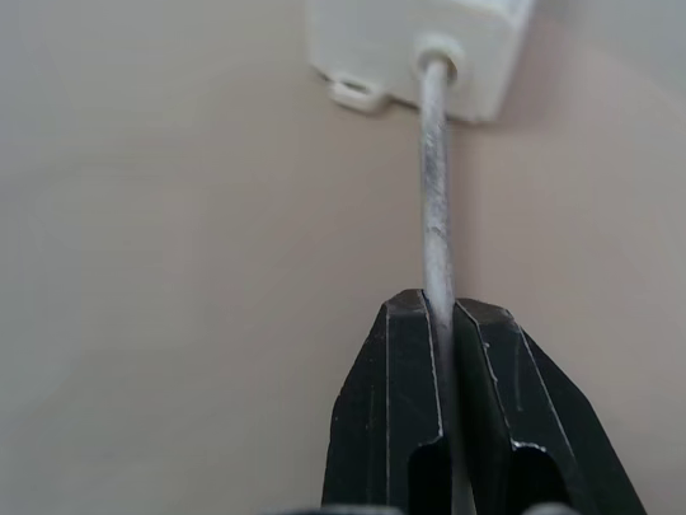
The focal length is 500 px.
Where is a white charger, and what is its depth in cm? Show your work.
Location: (385, 15)
Endpoints: (309, 40), (522, 40)
Span in the image = 522 − 309 = 213 px
Real span ≈ 5.5 cm
Depth = focal length × real span / span in the image = 500 × 5.5 / 213 = 12.9 cm
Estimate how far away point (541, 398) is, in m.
0.066
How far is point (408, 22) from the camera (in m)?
0.126
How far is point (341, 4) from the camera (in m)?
0.119
